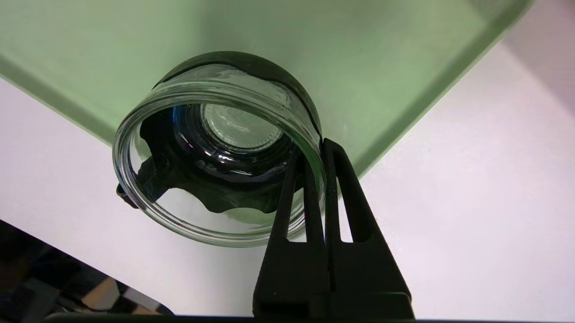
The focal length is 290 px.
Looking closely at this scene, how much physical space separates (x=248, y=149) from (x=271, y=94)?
0.040 m

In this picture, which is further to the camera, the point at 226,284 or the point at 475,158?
the point at 226,284

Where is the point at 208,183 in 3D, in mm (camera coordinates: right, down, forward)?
(-34, 8, 120)

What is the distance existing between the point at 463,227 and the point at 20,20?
1.212 ft

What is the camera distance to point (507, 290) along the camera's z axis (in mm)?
280

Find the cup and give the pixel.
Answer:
(215, 153)

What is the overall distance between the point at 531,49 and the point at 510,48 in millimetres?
15

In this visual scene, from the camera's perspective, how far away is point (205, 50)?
198 mm

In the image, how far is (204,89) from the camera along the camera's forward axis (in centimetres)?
8.5

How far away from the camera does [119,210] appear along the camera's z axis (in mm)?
255

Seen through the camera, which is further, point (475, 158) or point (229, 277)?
point (229, 277)

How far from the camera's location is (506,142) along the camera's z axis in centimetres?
22.2

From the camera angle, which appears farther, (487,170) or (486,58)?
(487,170)

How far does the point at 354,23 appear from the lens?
0.620 feet

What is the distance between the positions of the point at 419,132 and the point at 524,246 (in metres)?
0.155

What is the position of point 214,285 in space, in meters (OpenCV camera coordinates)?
(-0.074, 0.121, 0.287)

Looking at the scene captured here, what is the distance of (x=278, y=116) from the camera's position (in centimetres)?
8.6

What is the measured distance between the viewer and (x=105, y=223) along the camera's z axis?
0.261 metres
